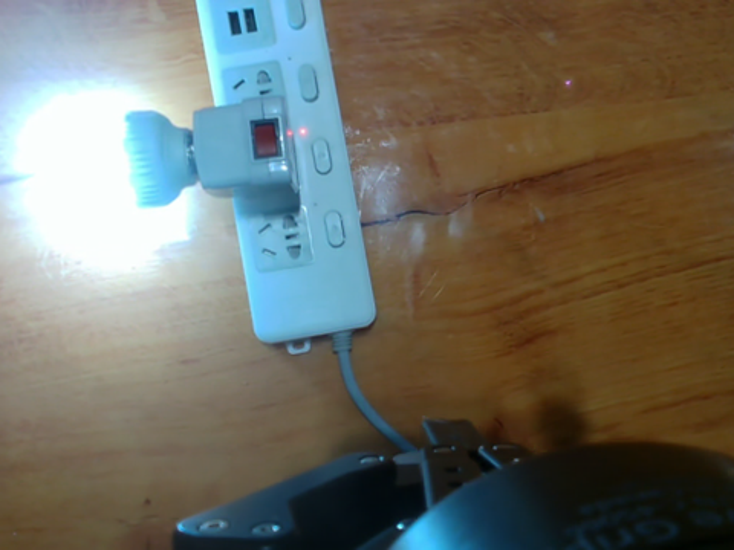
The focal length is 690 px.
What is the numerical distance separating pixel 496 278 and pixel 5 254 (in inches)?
11.83

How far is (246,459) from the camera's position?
41.4cm

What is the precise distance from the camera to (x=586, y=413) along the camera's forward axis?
1.385 feet

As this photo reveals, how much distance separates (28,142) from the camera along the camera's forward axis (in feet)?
1.37

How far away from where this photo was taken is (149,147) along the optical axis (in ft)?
1.10

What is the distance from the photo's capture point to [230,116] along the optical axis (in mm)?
330

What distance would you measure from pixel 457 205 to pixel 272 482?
202 millimetres

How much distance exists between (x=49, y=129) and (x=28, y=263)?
0.276 ft

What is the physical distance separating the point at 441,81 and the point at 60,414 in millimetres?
309

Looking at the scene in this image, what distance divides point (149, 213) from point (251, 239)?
2.95 inches

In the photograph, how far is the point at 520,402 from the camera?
421 millimetres

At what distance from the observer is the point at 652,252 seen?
1.404 feet

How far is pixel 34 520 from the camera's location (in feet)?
1.34

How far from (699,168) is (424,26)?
0.615 ft

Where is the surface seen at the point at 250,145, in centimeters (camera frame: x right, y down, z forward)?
(-5.6, -6.2, 32.8)

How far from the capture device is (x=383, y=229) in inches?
16.66

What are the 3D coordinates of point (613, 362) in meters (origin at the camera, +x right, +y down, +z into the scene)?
(0.148, 0.053, 0.424)

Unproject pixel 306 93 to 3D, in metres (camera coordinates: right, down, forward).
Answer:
(-0.034, -0.103, 0.393)
